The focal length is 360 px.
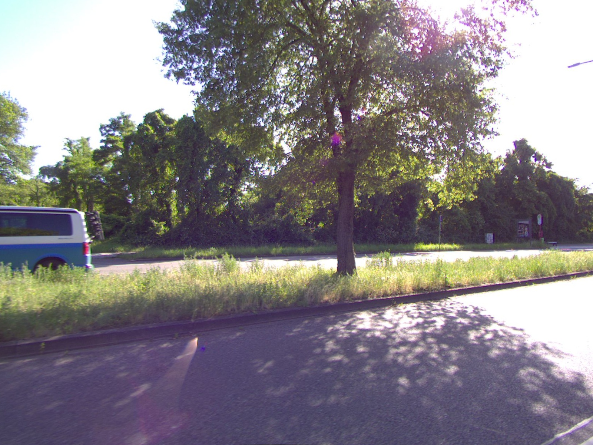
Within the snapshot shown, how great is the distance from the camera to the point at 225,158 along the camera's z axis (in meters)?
27.5

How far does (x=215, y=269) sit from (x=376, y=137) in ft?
16.9

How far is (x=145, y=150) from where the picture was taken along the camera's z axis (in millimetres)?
26763

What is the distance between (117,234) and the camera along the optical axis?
9.85 metres

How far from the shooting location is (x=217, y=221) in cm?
2912

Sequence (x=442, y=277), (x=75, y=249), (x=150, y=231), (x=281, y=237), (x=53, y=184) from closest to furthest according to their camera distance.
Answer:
(x=442, y=277)
(x=75, y=249)
(x=150, y=231)
(x=281, y=237)
(x=53, y=184)

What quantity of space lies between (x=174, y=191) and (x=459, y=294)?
926 inches

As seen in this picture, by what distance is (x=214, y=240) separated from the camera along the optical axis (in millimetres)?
28353

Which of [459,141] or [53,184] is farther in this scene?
[53,184]

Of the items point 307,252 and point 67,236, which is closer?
point 67,236

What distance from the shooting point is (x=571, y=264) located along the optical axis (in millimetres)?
13193

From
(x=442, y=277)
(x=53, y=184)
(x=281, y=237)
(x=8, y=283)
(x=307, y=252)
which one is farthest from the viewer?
(x=53, y=184)

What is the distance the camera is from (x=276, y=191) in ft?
29.0

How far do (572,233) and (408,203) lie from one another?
32265 millimetres

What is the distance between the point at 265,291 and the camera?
6.25 meters

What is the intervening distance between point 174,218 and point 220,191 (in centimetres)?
433

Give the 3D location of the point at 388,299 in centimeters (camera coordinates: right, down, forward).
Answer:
(177, 144, 714)

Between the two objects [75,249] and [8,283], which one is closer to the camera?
[8,283]

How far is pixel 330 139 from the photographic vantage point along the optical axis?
8.45 meters

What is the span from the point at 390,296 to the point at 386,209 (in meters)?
34.0

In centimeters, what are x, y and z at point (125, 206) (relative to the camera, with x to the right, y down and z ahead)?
(-1788, -159, 3730)

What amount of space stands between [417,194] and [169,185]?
82.2 ft

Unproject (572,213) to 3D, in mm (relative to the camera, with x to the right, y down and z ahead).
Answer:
(41335, -1237, 56791)
